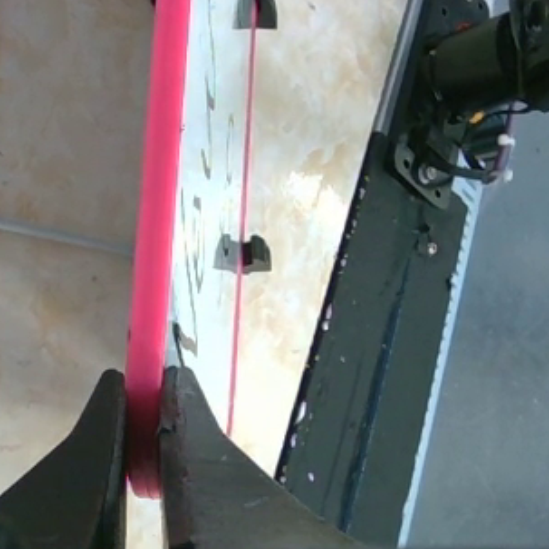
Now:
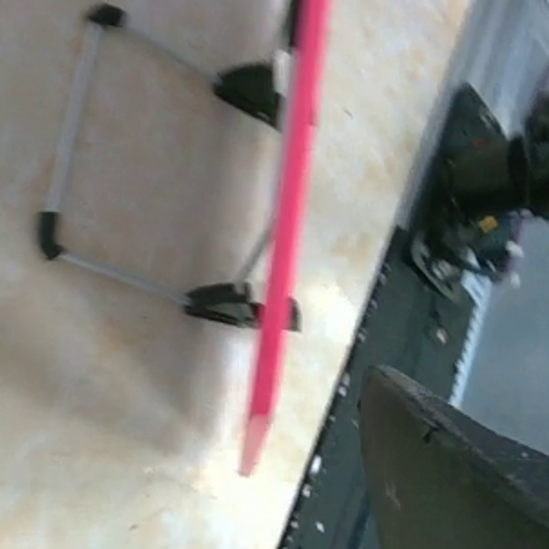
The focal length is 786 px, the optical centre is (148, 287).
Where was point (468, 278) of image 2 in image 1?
[458, 182]
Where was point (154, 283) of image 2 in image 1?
[100, 238]
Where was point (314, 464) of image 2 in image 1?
[300, 411]
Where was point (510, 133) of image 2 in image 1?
[496, 11]
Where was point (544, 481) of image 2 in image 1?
on the gripper
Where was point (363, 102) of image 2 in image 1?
out of view
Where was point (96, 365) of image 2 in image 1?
[40, 342]
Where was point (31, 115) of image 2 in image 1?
out of view
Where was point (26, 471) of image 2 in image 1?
out of view
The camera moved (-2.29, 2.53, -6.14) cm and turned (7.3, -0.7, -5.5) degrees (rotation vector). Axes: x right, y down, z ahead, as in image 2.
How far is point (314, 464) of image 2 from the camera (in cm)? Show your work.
In image 1: (300, 411)
Lens distortion: small
Corrected for the turn = (300, 411) rotated by (-7.3, 0.7, 5.5) degrees = (297, 532)
Parallax in y = 532 − 464 = 68 px
Pixels from centre = 532 − 287 = 245 px
Depth = (focal length × move down − pixels from centre × move ahead) / parallax = (786 × 2.53 − 245 × (-6.14)) / 68 = (1988.58 − (-1504.3)) / 68 = 3492.88 / 68 = 51.4 cm
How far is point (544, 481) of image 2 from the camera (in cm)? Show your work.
In image 1: it moves with the camera, so can't triangulate
Depth by eye ≈ 8.9 cm
